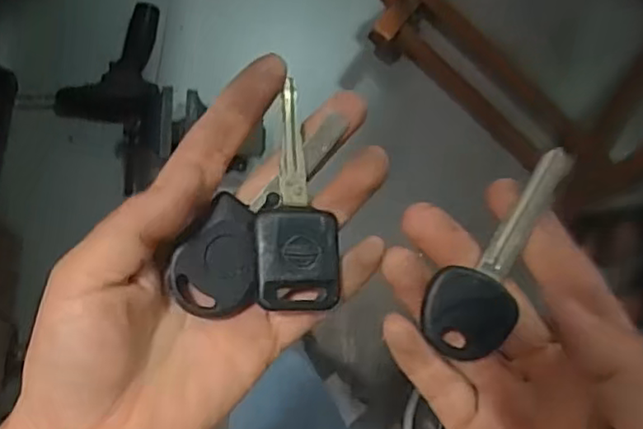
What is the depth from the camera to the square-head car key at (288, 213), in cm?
20.9
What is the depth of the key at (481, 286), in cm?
20.9
